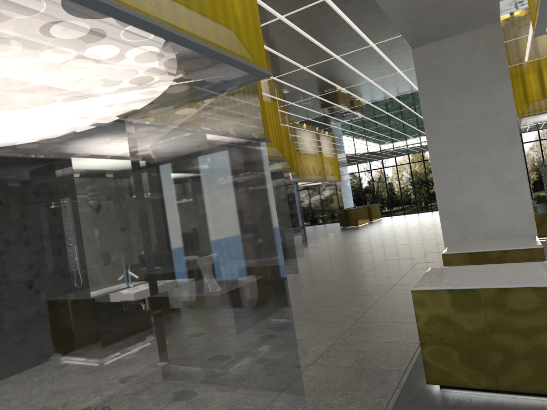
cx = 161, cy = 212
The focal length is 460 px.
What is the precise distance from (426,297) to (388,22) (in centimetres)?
729

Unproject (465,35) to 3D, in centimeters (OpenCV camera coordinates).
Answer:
(637, -371, 957)

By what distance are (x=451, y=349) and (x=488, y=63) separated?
735 cm

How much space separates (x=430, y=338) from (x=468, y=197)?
6205 millimetres

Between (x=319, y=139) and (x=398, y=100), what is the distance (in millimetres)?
7279

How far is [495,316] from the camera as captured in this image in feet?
15.1

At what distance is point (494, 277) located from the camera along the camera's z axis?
5025 mm

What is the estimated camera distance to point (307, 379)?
5.91 meters

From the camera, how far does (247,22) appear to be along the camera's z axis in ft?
17.3

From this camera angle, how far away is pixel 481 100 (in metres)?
9.48

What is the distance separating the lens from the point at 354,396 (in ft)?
17.0

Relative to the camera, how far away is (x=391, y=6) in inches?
304

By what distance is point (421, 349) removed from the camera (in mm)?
5018

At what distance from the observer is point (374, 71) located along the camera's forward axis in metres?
13.5

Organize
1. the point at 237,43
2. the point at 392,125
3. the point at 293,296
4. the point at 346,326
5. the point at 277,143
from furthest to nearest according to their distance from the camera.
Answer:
the point at 392,125 → the point at 277,143 → the point at 293,296 → the point at 346,326 → the point at 237,43

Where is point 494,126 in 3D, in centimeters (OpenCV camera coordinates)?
(682, -176, 937)

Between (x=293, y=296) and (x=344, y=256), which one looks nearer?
(x=293, y=296)

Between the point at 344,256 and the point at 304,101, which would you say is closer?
the point at 304,101

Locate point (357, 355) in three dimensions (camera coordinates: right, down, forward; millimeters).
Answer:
(2795, 2062, 6555)

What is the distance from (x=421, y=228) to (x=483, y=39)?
64.0 feet

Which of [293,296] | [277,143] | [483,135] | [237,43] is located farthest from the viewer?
[277,143]

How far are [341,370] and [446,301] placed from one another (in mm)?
1783

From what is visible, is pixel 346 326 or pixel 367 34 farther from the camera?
pixel 367 34
